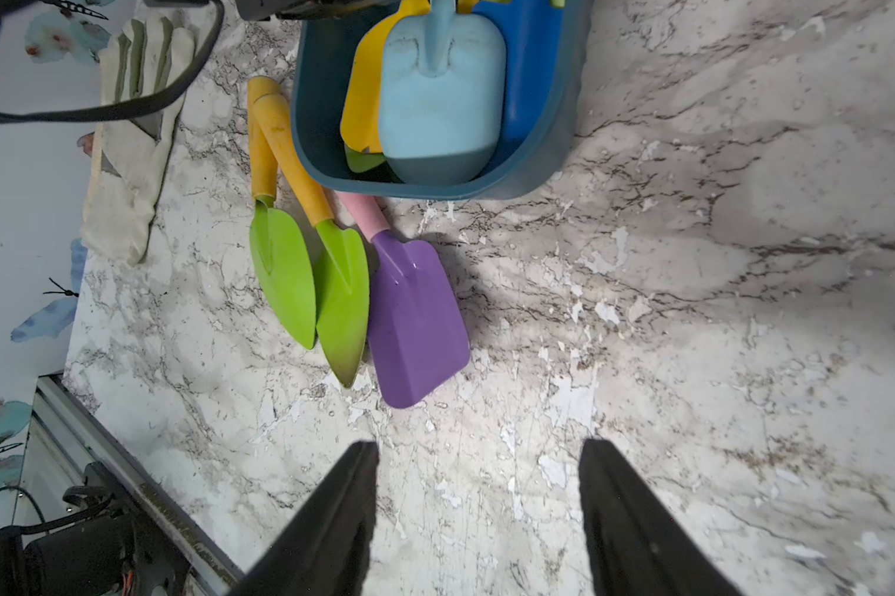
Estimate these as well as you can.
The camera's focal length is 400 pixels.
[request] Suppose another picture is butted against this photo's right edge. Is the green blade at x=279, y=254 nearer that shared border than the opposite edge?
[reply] no
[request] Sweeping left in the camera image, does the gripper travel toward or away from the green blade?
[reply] toward
